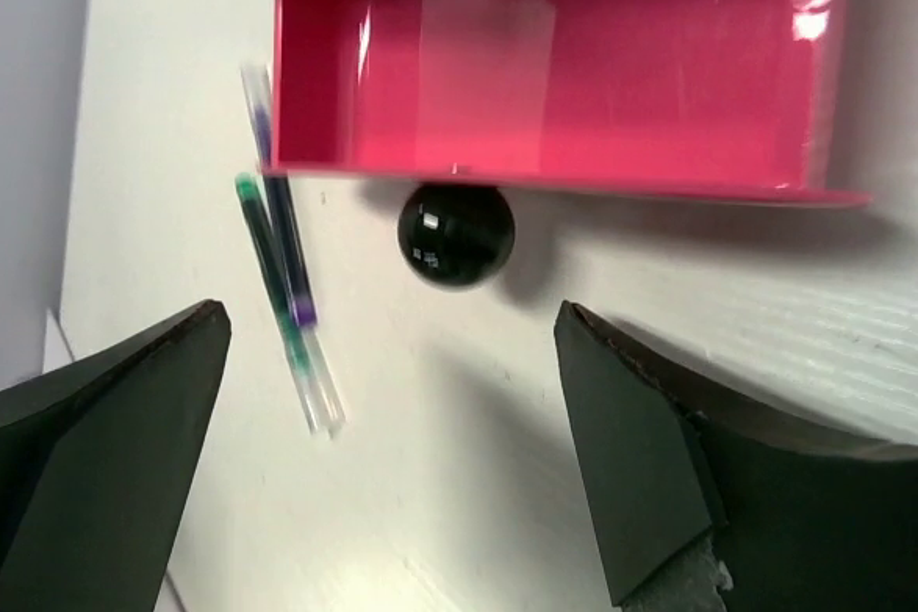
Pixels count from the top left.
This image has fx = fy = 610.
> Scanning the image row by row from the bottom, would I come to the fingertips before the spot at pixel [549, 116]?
Yes.
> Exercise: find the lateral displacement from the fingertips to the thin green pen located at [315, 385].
I'd say 39 mm left.
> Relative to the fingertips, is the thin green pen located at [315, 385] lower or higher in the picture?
The thin green pen located at [315, 385] is lower in the picture.
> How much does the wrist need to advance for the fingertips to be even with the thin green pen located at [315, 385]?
40 mm forward.
